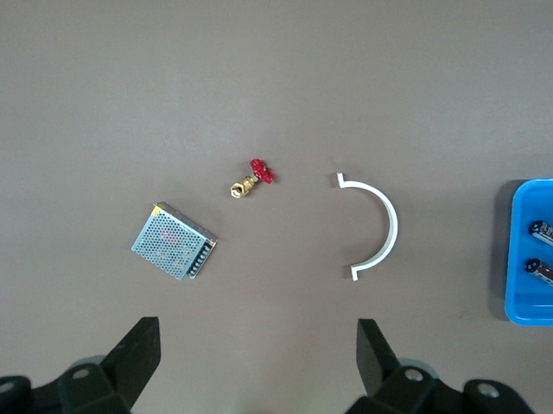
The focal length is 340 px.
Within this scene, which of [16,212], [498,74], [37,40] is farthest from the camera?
[16,212]

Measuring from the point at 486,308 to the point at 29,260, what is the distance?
0.902 metres

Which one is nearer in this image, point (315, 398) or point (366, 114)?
point (366, 114)

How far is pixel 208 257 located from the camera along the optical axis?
0.648 m

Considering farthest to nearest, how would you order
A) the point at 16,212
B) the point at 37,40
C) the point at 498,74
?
the point at 16,212 → the point at 37,40 → the point at 498,74

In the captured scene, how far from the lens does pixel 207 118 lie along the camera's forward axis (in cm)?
60.6

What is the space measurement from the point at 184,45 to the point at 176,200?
27.9 centimetres

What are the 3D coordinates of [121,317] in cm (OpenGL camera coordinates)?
(-32.3, -21.9, -68.0)

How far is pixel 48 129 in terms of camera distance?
0.627m

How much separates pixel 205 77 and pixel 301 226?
0.321 meters

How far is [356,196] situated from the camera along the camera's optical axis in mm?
612

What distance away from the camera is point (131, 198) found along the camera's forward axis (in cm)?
63.9

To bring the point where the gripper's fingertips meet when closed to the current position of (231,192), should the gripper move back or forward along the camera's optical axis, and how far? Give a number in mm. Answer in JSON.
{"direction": "forward", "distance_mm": 457}

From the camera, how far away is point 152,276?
2.170 ft

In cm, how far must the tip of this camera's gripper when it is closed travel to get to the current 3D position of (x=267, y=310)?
51.1

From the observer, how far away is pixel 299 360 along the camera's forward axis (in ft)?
2.200

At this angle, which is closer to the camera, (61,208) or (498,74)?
(498,74)

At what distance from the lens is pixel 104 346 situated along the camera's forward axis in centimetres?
69.3

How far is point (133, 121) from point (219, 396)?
0.578m

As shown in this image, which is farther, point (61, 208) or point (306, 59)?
point (61, 208)

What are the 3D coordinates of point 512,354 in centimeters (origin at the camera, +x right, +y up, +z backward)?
(45.0, -27.7, -64.0)

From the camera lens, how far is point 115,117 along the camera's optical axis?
2.021 ft

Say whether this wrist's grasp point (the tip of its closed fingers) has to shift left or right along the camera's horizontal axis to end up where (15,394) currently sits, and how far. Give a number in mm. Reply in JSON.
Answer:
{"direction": "left", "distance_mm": 64}

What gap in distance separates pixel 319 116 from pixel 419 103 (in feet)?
0.572

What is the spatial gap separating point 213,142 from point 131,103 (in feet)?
0.549

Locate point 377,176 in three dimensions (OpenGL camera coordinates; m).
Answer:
(0.177, 0.062, -0.604)

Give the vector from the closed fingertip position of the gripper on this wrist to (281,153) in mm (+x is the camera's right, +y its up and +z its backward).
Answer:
(14, 167, -444)
